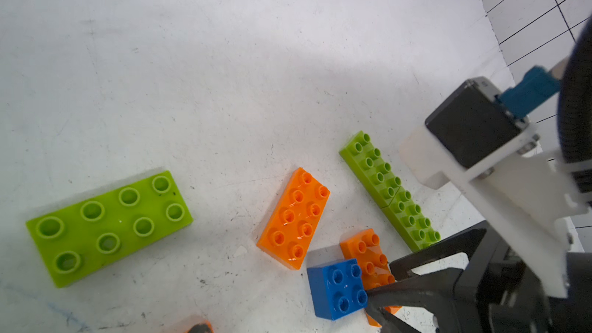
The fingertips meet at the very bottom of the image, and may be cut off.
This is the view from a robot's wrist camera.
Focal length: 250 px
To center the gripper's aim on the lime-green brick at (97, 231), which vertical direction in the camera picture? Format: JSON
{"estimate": "up"}

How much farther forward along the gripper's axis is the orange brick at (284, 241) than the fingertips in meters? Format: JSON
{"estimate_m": 0.066}

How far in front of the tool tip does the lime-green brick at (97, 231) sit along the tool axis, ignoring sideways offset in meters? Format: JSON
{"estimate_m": 0.035}

